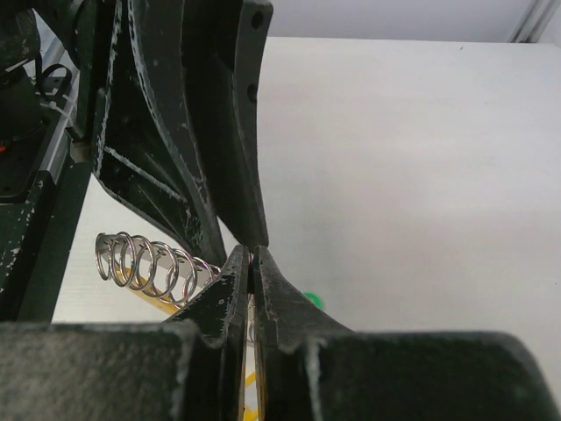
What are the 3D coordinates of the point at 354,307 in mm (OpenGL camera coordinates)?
(58, -76, -300)

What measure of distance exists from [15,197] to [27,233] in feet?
0.132

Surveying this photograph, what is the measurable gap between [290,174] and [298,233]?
7.6cm

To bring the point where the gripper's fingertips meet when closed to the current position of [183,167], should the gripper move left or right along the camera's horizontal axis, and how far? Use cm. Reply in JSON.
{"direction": "left", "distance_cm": 2.9}

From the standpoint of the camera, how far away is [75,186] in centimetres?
35.7

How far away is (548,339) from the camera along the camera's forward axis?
30.2 cm

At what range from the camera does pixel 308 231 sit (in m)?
0.344

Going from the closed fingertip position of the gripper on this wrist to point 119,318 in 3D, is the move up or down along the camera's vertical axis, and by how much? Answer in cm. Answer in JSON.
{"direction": "down", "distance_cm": 6.3}

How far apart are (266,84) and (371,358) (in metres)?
0.495

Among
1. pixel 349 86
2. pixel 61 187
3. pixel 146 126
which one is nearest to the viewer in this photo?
pixel 146 126

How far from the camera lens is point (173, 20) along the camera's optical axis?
141mm

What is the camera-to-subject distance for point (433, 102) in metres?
0.507

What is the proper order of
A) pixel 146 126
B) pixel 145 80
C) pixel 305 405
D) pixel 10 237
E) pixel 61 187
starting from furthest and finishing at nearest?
pixel 61 187 → pixel 10 237 → pixel 146 126 → pixel 145 80 → pixel 305 405

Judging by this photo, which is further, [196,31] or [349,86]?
[349,86]

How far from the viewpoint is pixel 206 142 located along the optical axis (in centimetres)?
19.0

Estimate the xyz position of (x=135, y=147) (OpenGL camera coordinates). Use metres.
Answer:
(-0.069, 0.030, -0.173)

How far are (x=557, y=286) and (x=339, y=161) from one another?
22.3 centimetres

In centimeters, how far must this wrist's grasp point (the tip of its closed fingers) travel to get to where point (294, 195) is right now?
22.6

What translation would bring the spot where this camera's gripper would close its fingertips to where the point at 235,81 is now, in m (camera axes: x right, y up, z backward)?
(-0.009, 0.077, -0.024)

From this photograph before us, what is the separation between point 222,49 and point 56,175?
27.9 cm

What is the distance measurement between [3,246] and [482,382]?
35.9 cm

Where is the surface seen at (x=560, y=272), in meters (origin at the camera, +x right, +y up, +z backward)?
(0.246, -0.054, -0.346)

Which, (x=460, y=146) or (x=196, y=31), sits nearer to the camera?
(x=196, y=31)

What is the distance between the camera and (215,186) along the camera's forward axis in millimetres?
195

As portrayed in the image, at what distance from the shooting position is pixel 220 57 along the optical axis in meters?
0.173

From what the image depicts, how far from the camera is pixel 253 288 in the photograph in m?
0.106

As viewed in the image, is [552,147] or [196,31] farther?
[552,147]
